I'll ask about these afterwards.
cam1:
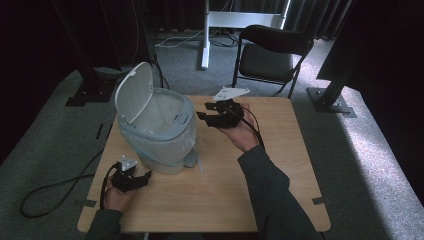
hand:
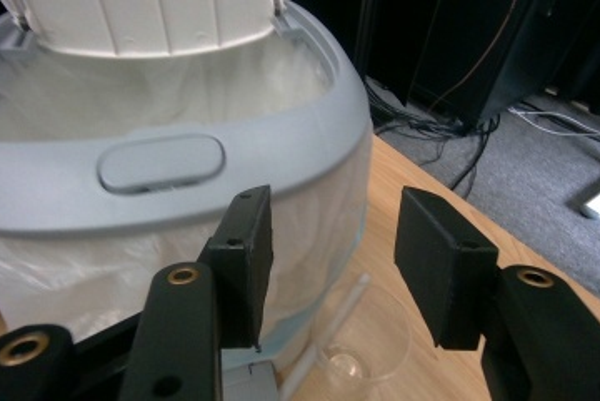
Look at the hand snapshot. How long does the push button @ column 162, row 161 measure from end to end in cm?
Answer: 4.2 centimetres
